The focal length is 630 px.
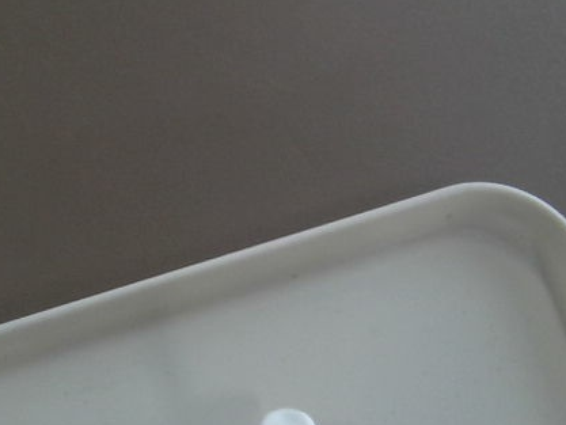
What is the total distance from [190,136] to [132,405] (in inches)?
3.28

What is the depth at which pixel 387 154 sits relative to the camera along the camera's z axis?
0.206m

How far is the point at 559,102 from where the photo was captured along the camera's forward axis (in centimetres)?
21.9

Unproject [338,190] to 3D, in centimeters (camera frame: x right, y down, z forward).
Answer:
(1.7, -0.7, 20.0)

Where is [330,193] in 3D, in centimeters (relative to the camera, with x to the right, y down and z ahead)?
(1.5, -0.6, 19.9)

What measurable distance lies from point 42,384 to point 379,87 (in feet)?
0.455

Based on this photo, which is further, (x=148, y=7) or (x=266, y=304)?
(x=148, y=7)

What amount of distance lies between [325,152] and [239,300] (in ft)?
0.180

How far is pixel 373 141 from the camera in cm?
20.6

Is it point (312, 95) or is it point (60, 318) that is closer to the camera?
point (60, 318)

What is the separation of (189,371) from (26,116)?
93mm

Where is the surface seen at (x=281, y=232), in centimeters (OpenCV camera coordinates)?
(0.0, 0.6, 19.4)

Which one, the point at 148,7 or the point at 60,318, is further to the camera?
the point at 148,7

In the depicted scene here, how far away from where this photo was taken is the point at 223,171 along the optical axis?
0.645 ft

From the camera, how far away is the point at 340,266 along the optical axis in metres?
0.192

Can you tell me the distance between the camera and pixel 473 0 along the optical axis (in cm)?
22.5

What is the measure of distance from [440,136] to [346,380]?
8.4 centimetres

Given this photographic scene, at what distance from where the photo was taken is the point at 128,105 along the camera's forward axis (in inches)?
7.82

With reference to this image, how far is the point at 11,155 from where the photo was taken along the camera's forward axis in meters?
0.189

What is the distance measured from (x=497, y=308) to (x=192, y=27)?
0.131 m

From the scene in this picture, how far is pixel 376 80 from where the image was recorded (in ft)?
0.695
